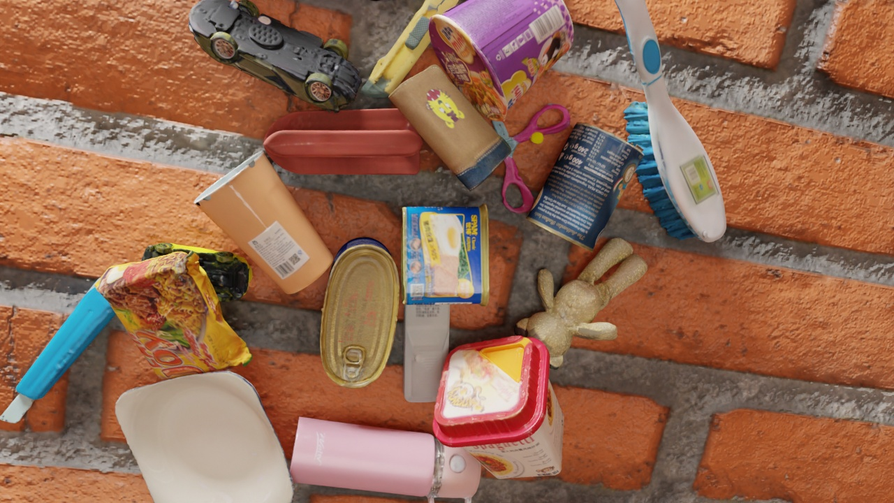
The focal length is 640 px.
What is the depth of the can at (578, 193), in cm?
64.2
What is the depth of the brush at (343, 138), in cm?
60.0
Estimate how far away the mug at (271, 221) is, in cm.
60.7
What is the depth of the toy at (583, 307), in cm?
68.2
